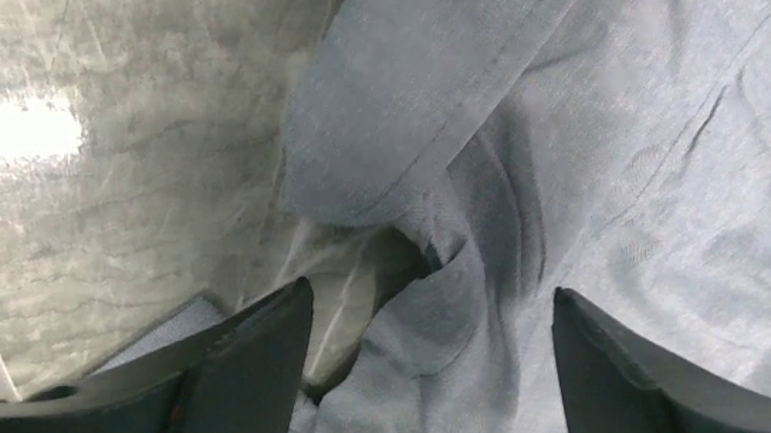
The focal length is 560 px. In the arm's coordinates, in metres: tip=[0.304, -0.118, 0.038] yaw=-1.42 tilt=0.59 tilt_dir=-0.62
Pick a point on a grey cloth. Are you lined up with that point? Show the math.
Grey cloth: pixel (629, 98)
Where the gripper would land: (422, 286)
Offset right in the picture ≈ 0.061 m
Offset up in the picture ≈ 0.046 m
Picture right, in the arm's axes = (cos(yaw), sin(yaw)) = (cos(-1.42), sin(-1.42)) = (0.150, -0.989)
Picture up, in the arm's axes = (-sin(yaw), cos(yaw)) = (0.989, 0.150)
Move = offset right × picture right + offset up × picture up = 0.061 × (0.150, -0.989) + 0.046 × (0.989, 0.150) = (0.055, -0.053) m
New position = tip + move = (0.304, -0.118) + (0.055, -0.053) = (0.359, -0.171) m
Length of the move = √(0.055² + (-0.053)²) = 0.076 m
Lined up (within 0.02 m)? 0.076 ≥ 0.02, so no
